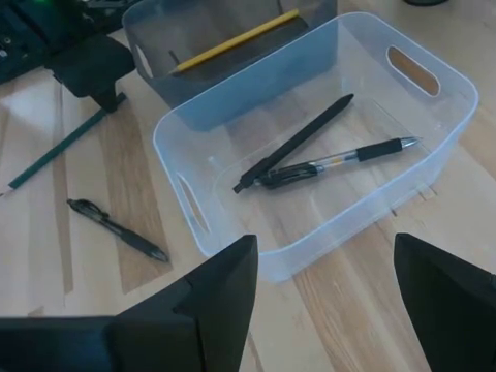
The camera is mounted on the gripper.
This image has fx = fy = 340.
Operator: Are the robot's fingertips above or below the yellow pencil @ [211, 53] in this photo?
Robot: Below
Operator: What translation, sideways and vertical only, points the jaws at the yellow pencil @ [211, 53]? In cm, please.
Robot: 11.1 cm to the left / 6.7 cm up
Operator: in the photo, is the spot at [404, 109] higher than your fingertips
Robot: Yes
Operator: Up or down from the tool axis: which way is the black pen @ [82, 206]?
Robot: Down
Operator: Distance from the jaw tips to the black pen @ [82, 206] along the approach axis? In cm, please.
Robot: Approximately 20.1 cm
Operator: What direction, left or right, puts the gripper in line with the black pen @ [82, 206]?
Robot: Left
